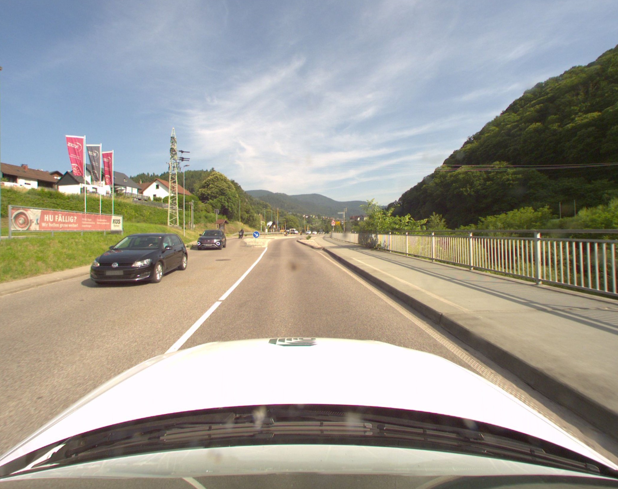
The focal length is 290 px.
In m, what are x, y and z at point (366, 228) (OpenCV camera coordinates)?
(3.96, -1.15, 20.45)

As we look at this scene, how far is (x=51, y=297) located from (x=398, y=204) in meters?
18.9

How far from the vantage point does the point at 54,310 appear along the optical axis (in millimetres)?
5333

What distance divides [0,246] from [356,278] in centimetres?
1179

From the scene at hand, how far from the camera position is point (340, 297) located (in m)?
6.48

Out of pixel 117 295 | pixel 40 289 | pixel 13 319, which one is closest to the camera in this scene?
pixel 13 319

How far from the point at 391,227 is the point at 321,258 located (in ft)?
18.9

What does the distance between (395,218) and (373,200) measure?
7.05 feet

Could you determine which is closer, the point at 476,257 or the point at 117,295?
the point at 117,295

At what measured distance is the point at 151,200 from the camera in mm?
75457

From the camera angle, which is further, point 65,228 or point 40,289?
point 65,228

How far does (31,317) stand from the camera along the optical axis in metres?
4.88

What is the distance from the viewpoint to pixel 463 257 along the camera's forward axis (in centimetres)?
948

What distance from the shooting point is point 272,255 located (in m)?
17.1

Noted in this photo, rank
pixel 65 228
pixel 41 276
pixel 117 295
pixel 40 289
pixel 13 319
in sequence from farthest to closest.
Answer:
pixel 65 228, pixel 41 276, pixel 40 289, pixel 117 295, pixel 13 319

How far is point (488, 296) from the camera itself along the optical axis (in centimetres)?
574

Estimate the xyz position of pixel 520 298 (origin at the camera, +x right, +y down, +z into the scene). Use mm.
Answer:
(3780, 938, 5551)

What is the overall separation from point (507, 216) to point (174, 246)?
6171cm

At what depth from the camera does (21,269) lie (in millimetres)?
8528

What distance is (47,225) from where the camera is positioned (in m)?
11.7

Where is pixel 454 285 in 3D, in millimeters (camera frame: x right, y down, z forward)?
(3261, 896, 6823)

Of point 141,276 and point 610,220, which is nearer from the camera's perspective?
point 141,276

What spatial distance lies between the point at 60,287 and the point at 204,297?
4.56 metres
